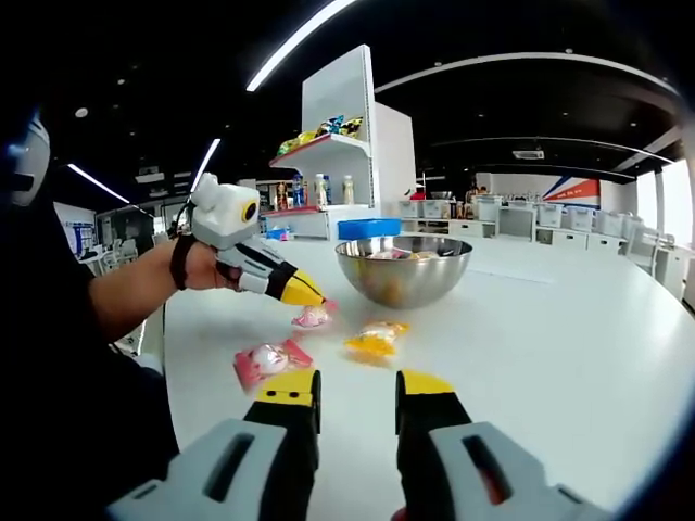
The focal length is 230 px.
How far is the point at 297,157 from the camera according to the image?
51.80 inches

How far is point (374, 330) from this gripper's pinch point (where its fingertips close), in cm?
11.3

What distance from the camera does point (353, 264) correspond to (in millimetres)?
276

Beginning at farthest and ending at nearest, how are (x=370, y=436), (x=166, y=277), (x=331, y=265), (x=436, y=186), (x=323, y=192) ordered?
(x=436, y=186), (x=323, y=192), (x=331, y=265), (x=166, y=277), (x=370, y=436)

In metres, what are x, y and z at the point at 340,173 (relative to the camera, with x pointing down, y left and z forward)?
(-0.548, 0.106, 1.346)

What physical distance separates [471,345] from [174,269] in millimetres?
365

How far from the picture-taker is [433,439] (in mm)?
50

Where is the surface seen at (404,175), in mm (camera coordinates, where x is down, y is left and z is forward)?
(-1320, -720, 3290)

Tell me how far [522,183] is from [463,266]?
8044 mm

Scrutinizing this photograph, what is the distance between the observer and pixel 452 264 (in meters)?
0.250

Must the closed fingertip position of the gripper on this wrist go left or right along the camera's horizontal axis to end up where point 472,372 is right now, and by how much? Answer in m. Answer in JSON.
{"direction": "right", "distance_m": 0.096}

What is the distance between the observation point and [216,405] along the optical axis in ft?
0.458

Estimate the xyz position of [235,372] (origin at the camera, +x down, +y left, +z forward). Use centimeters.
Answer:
(11.3, 12.4, 18.7)

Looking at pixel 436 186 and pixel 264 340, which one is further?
pixel 436 186

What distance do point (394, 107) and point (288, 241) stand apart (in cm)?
363.3

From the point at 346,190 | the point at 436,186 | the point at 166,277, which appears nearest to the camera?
the point at 166,277

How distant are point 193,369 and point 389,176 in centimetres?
320.6

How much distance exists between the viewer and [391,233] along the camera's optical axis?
3.697 feet

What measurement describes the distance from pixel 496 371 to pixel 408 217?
290.7 centimetres

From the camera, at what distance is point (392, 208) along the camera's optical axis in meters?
3.128

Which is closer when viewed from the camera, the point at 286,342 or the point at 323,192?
the point at 286,342

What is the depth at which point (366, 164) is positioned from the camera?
1239mm

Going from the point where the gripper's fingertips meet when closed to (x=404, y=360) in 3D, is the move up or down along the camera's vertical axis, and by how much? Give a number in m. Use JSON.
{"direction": "down", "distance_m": 0.043}

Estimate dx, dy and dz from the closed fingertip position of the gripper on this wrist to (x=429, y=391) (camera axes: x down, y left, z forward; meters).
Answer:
(-0.001, -0.019, -0.046)

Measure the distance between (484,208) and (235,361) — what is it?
2424 millimetres

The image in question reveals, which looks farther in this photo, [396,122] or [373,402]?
[396,122]

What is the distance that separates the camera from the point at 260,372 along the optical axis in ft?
0.575
